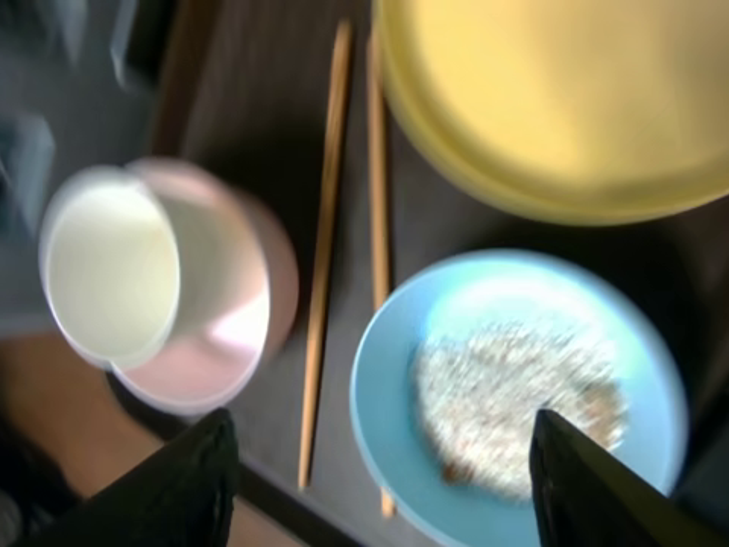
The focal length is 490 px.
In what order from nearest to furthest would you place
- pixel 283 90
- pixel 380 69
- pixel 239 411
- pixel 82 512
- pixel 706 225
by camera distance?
pixel 82 512, pixel 706 225, pixel 380 69, pixel 283 90, pixel 239 411

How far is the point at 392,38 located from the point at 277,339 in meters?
0.15

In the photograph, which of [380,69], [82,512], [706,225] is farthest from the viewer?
[380,69]

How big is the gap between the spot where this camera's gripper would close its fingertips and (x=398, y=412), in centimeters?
14.6

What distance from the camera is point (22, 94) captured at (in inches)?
9.07

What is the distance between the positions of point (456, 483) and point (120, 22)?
284mm

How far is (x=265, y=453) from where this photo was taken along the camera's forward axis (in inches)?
11.30

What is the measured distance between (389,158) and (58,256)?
0.15 meters

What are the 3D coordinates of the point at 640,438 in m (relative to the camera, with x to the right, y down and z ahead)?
(0.110, 0.066, 0.193)

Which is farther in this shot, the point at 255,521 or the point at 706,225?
the point at 255,521

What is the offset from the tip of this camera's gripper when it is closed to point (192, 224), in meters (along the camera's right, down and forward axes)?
(-0.070, -0.054, 0.101)

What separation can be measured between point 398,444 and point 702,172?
0.17 m

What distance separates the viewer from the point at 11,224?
0.26 m

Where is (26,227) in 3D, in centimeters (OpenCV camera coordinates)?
(-17.8, -2.4, 26.2)

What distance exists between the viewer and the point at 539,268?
0.660 feet

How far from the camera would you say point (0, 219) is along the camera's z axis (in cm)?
25.0

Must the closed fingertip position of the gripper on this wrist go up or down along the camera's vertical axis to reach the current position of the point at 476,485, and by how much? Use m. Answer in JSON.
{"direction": "down", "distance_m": 0.068}

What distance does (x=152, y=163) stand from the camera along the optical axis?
0.950 ft

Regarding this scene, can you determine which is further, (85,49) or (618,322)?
(85,49)

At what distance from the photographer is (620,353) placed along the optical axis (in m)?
0.20

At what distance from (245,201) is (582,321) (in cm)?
16.6

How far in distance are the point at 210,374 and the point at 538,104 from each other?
19.3cm

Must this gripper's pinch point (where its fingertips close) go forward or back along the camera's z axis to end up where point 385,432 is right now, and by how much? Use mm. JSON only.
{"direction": "forward", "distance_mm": 132}

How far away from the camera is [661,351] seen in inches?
7.84

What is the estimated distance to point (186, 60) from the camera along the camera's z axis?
27.3 cm

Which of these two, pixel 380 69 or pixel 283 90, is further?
pixel 283 90

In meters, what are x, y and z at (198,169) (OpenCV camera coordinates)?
(-0.095, -0.059, 0.283)
